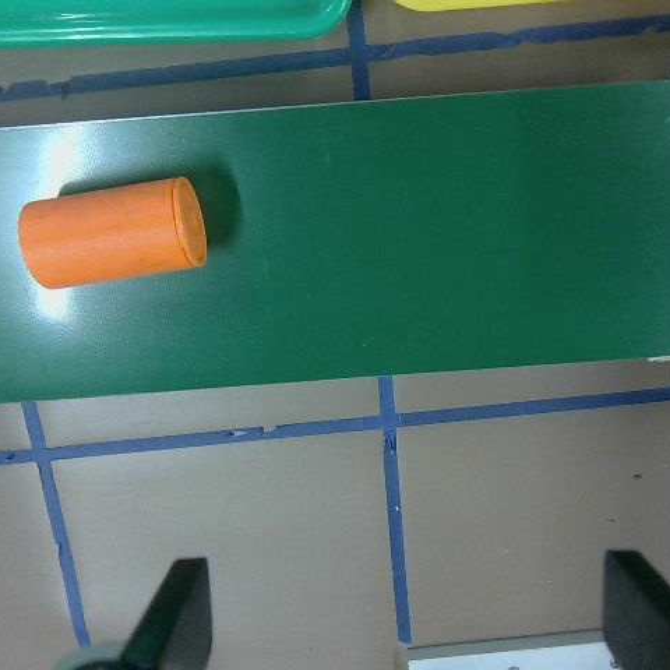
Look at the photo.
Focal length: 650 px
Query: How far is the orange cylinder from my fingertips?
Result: 22.6 cm
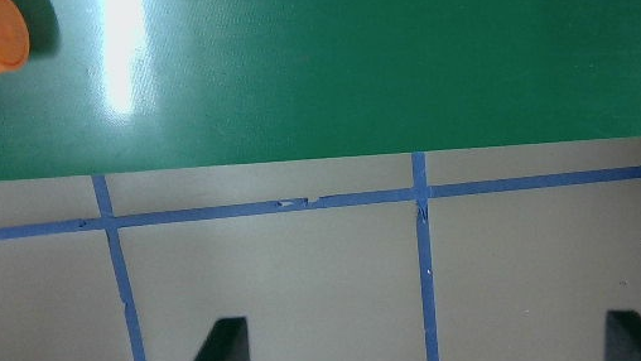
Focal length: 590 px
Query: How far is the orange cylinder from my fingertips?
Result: 30.4 cm
